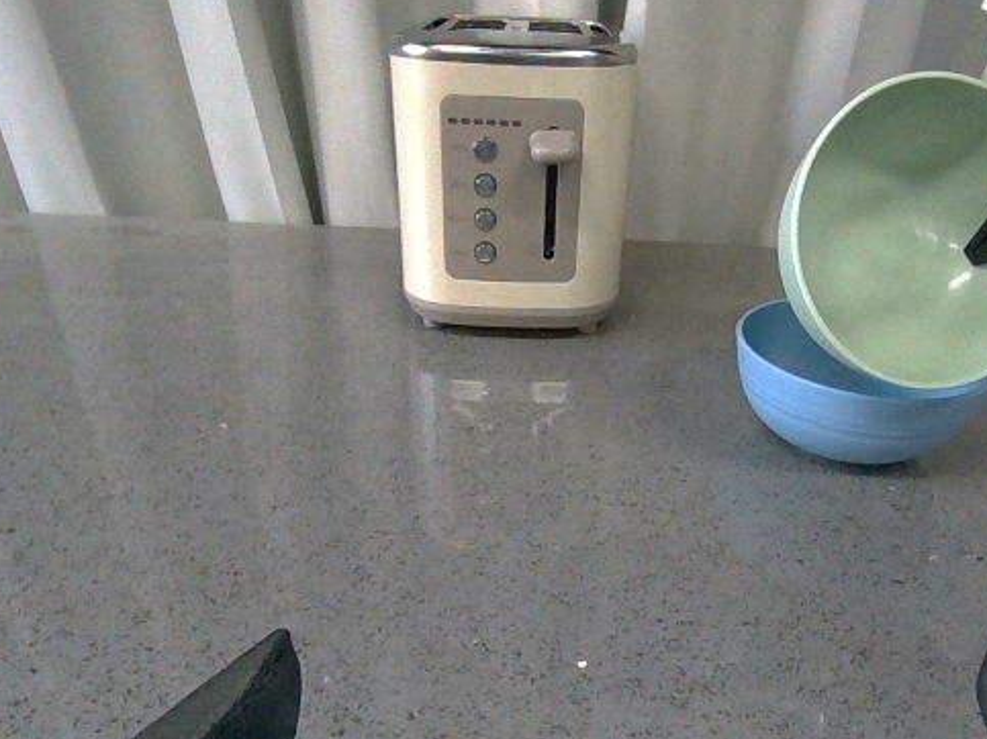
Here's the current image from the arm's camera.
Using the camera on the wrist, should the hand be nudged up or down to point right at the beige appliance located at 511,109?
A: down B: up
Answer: B: up
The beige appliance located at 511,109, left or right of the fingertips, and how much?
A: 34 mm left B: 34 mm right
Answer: A: 34 mm left
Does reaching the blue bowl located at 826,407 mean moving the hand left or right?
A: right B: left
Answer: A: right
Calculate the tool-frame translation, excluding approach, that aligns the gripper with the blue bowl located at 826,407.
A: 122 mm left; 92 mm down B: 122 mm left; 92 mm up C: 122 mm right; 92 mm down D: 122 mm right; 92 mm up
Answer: C: 122 mm right; 92 mm down
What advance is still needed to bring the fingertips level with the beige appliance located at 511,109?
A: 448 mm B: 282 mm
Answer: A: 448 mm
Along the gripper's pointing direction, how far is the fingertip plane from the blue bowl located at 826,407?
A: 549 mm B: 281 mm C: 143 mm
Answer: B: 281 mm
